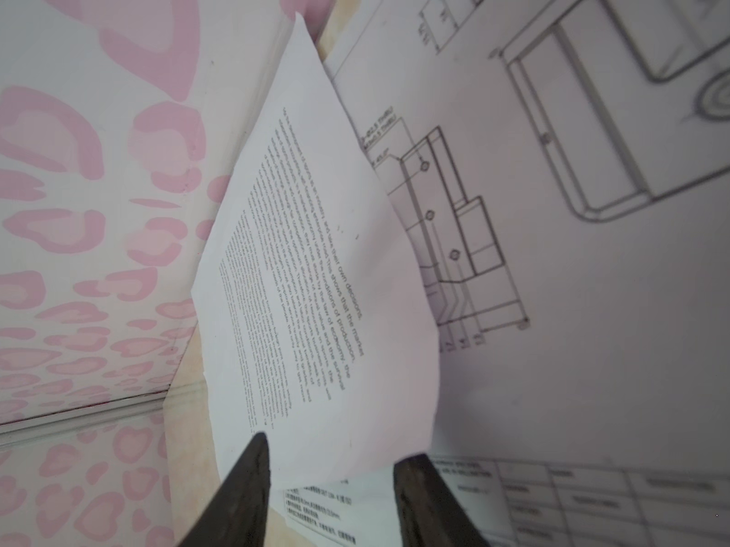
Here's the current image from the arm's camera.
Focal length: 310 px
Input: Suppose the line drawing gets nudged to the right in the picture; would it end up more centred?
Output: no
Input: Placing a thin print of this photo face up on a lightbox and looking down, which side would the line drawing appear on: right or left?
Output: right
